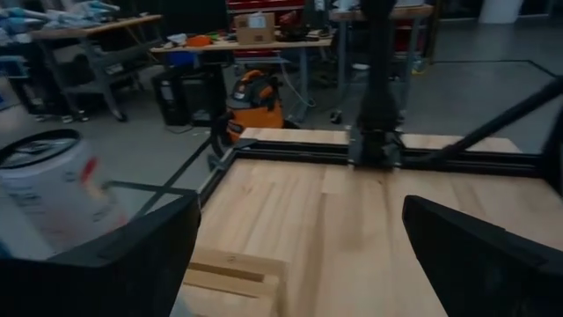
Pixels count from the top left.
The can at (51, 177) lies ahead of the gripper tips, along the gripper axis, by 72 mm.
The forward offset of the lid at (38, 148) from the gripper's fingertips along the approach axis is 95 mm.
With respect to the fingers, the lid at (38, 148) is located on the left.
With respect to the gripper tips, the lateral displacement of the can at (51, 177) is 162 mm left.
